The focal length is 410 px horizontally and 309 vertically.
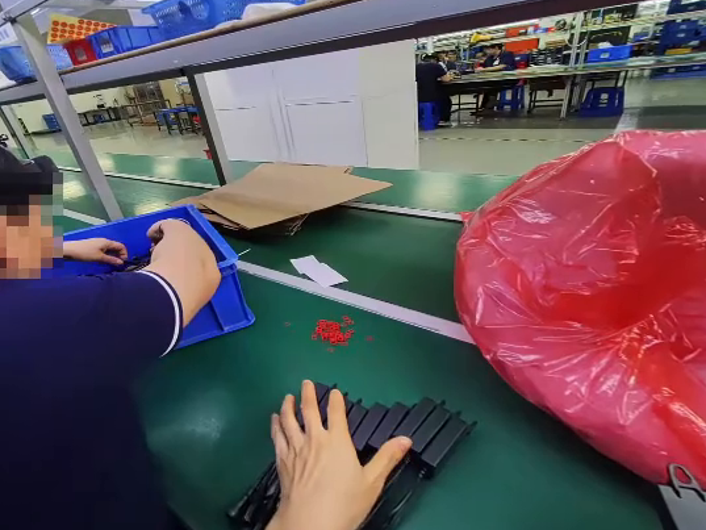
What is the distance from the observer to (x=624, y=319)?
1.562 feet

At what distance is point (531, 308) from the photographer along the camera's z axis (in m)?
0.525

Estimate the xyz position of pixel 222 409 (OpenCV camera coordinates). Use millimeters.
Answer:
(-168, 237, 535)

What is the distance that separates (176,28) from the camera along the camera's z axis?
0.646m

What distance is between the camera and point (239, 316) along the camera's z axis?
0.665m

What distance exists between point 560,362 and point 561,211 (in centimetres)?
25.3

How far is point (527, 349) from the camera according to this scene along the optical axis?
0.488 meters

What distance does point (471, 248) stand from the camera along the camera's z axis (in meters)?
0.618

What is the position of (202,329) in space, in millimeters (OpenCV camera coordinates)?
(-235, 131, 627)

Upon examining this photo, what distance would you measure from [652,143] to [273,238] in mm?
743

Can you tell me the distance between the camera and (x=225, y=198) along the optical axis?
1.115 m

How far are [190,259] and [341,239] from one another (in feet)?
1.942

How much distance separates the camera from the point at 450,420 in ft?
1.629

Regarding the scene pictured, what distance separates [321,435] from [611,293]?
332 millimetres

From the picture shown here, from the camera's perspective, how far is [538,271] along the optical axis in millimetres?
550

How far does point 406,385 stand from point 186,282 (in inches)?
12.35

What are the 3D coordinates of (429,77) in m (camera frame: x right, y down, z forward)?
(0.891, -2.961, 4.748)
